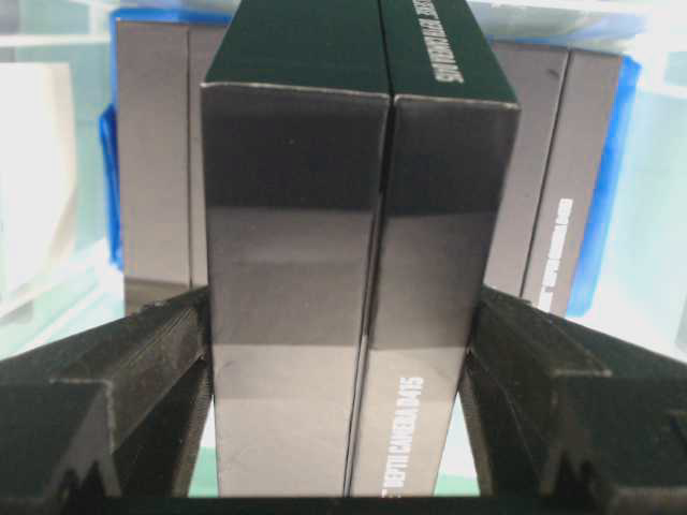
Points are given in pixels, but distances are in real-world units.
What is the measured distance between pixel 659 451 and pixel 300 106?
0.064 meters

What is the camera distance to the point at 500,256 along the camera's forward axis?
0.981ft

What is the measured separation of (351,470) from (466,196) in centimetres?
7.3

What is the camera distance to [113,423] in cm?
9.7

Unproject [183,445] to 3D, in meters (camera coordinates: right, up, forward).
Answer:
(-0.029, -0.033, 0.128)

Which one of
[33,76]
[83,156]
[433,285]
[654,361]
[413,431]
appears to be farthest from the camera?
[83,156]

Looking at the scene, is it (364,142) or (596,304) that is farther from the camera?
(596,304)

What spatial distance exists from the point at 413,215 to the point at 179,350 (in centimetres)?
4.8

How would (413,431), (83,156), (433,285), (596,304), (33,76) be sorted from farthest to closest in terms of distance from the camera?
(596,304)
(83,156)
(33,76)
(413,431)
(433,285)

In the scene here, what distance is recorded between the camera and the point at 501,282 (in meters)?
0.302

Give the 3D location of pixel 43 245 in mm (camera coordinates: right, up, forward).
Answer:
(-143, 10, 336)

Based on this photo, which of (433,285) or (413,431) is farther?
(413,431)

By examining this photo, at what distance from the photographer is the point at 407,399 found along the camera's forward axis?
0.474 feet

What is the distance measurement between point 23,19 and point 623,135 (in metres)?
0.294

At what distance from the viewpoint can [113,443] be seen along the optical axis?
0.098 metres

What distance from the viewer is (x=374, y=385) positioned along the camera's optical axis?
0.141 meters

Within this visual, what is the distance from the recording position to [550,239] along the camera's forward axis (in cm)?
29.5

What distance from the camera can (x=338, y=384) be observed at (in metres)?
0.140

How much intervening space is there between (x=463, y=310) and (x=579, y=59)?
0.608ft

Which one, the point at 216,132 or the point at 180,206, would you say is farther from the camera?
the point at 180,206

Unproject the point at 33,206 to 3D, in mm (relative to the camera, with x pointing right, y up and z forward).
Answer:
(-142, 28, 322)

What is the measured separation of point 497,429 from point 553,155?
0.187 metres

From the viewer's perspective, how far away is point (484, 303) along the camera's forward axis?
13.0 cm
